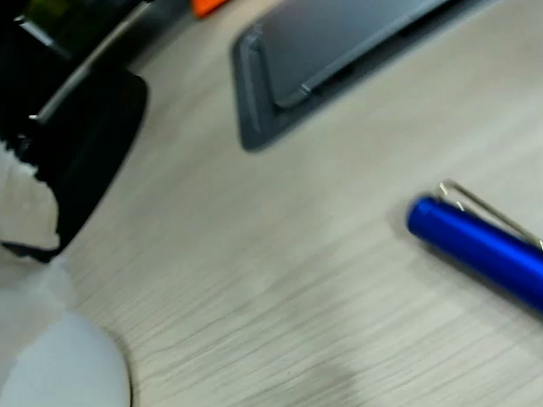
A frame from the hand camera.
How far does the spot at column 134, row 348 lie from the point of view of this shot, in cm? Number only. 21.6
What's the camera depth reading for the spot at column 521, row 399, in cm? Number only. 10.2
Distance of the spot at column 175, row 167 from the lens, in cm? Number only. 27.5
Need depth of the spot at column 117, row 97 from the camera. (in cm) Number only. 34.3
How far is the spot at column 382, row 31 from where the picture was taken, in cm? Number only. 21.2
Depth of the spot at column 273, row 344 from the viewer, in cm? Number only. 16.5
